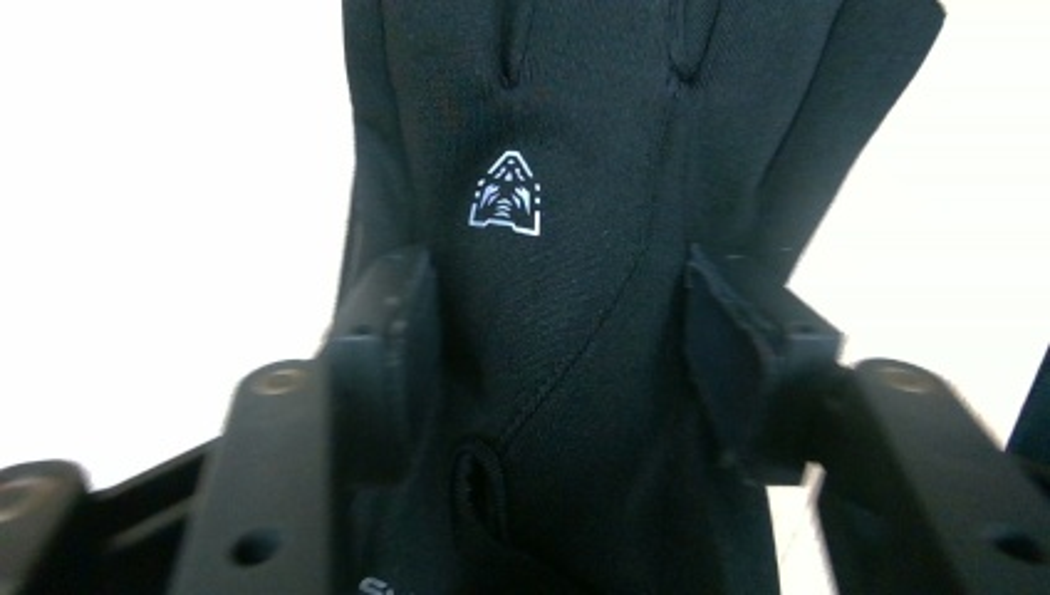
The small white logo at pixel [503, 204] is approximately 1 cm in width.
